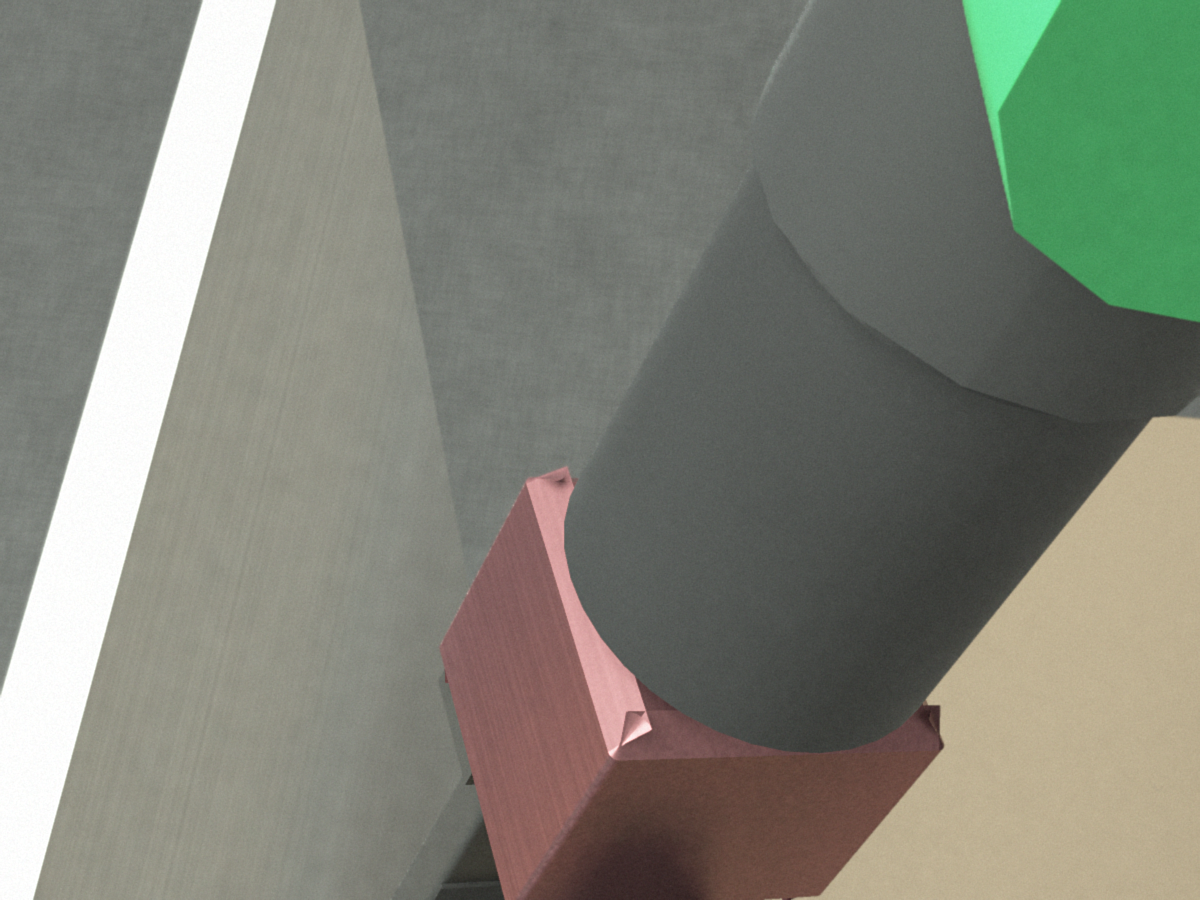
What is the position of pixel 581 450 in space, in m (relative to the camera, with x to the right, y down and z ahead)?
(-0.015, 0.000, 1.726)

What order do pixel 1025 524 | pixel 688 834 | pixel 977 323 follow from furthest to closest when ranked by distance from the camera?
pixel 688 834 > pixel 1025 524 > pixel 977 323

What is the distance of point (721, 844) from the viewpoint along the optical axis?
31.7 centimetres

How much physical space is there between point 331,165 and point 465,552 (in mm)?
998

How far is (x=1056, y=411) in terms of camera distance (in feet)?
0.785

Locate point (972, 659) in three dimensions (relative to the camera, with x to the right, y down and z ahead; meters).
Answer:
(0.136, 0.076, 0.800)

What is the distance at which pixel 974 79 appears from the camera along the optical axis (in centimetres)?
21.8

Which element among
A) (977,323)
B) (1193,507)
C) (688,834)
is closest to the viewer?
(977,323)

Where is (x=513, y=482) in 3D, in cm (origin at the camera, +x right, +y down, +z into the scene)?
(-6.8, 2.5, 171.3)

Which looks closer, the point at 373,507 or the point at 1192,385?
the point at 1192,385

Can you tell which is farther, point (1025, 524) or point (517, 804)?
point (517, 804)

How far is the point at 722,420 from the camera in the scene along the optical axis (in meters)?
0.263

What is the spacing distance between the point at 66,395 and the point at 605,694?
153.4cm

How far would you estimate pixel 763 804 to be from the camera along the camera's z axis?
310 millimetres

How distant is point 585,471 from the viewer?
0.989ft

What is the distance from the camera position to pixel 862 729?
0.956 feet

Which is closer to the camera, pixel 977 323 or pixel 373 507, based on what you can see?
pixel 977 323

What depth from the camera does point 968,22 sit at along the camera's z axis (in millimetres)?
213

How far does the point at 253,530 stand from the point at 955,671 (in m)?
0.281

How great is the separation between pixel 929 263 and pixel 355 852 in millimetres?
673

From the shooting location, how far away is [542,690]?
309 millimetres

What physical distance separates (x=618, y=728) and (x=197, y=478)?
314 millimetres
